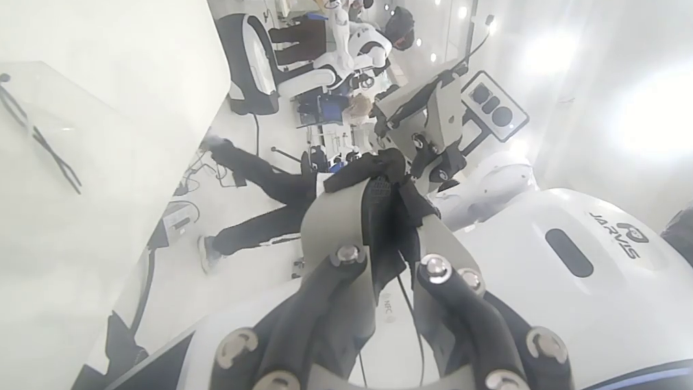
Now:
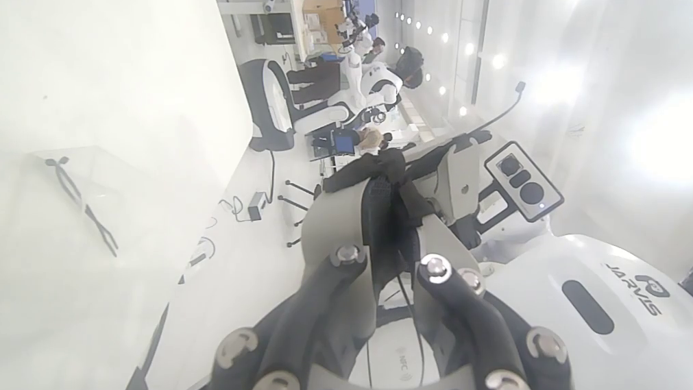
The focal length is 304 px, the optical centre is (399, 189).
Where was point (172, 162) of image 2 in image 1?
[139, 102]
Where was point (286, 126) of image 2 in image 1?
[269, 88]
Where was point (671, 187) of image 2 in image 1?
[653, 159]
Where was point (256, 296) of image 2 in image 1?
[243, 261]
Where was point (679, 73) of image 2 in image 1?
[672, 43]
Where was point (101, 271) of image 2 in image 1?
[62, 207]
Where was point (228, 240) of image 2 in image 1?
[213, 206]
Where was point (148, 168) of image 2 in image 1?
[111, 105]
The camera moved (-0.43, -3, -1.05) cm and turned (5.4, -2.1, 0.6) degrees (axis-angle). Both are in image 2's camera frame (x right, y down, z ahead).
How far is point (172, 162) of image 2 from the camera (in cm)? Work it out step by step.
In image 1: (139, 102)
Lens distortion: small
Corrected for the turn = (139, 102) rotated by (-5.4, 2.1, -0.6) degrees = (162, 137)
Disparity in y = 137 − 162 = -25 px
Pixels from centre = 137 − 189 = -52 px
Depth = (focal length × move down − pixels from centre × move ahead) / disparity = (304 × (-3) − (-52) × (-1.05)) / (-25) = (-912 − 54.6) / (-25) = -966.6 / (-25) = 38.7 cm
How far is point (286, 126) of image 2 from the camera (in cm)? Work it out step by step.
In image 1: (269, 88)
Lens distortion: small
Corrected for the turn = (269, 88) rotated by (-5.4, 2.1, -0.6) degrees = (284, 121)
Disparity in y = 121 − 126 = -5 px, too small to triangulate
Estimated depth ≈ 246.0 cm
